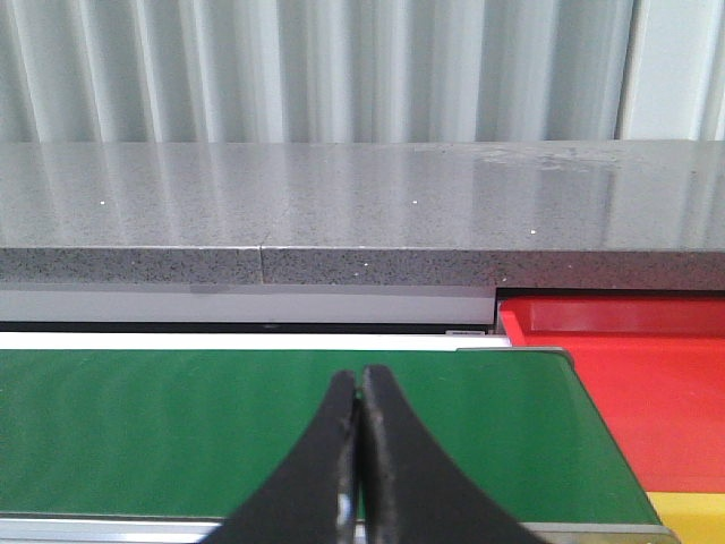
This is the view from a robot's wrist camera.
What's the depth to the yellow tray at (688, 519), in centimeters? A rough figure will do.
I'd estimate 30 cm.
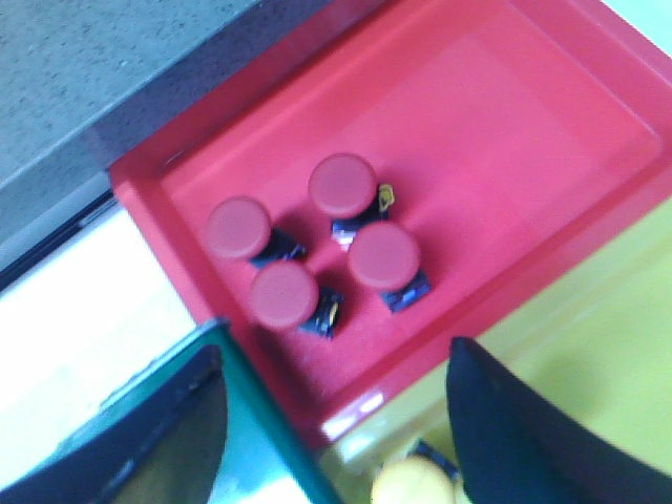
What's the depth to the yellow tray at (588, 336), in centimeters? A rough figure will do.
I'd estimate 30 cm.
